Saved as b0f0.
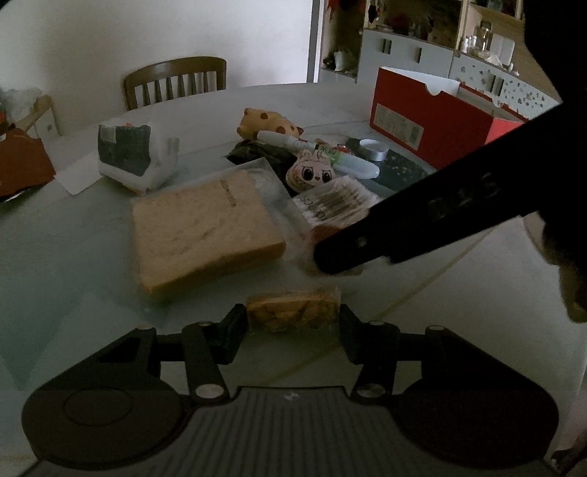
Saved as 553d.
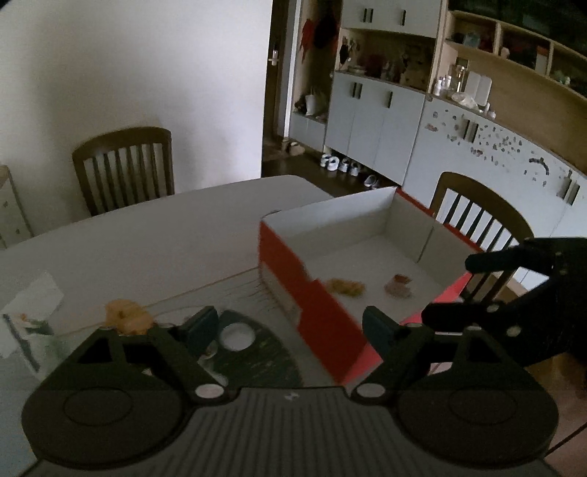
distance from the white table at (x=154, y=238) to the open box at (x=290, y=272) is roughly 11.5 inches
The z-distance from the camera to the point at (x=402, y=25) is 57.4 inches.
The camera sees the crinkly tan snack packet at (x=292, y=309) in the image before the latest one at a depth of 5.7 inches.
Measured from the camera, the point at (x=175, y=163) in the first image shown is 10.9 inches away.
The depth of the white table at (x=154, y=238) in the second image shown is 18.2 inches.
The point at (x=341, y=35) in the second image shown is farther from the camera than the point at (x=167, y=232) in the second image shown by 58.5 inches.
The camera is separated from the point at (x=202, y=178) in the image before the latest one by 11.0 inches.
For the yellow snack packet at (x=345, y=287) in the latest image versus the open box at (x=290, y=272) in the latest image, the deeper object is the yellow snack packet.
